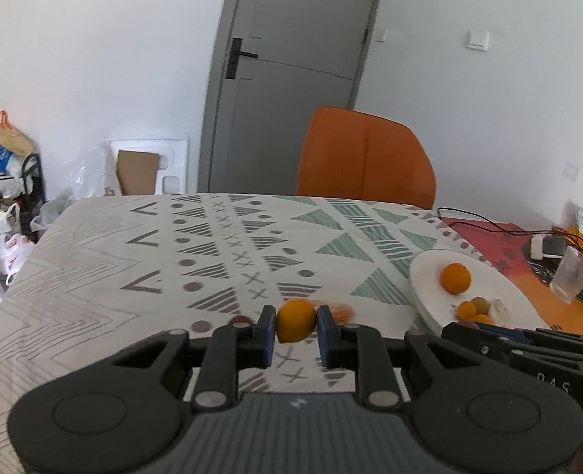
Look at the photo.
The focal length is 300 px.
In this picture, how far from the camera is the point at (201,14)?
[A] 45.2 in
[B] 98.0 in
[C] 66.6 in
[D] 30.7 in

[A]

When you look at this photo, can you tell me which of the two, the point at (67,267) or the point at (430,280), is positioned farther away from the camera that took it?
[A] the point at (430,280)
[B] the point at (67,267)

[A]

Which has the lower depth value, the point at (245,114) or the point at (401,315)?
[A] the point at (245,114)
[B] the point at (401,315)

[B]

